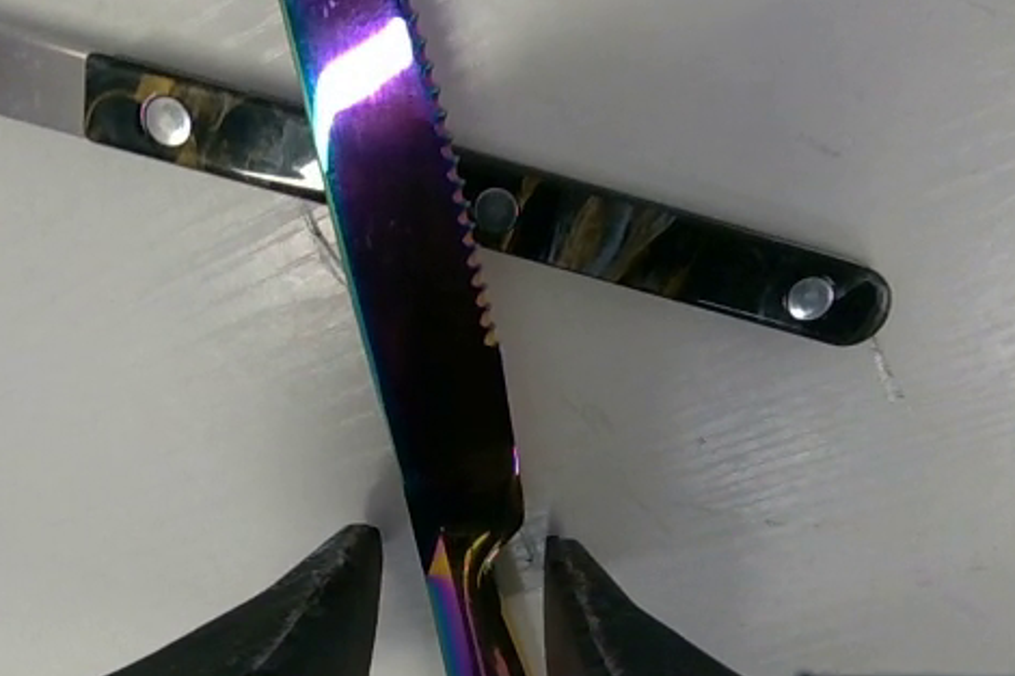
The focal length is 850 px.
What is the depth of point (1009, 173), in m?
0.117
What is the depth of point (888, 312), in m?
0.119
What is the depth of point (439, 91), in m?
0.111
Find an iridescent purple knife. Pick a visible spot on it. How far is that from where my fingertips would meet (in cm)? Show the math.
Where the fingertips would meet: at (455, 552), depth ~ 14.9 cm
Iridescent purple knife: at (387, 158), depth ~ 11.2 cm
Forward = object depth - fingertip depth = 11.2 - 14.9 = -3.7 cm
Right of the fingertips ~ -0.7 cm
Down from the fingertips ~ -5.6 cm
Distance = sqrt(forward**2 + right**2 + down**2) = sqrt((-3.7)**2 + (-0.7)**2 + (-5.6)**2) = 6.7 cm
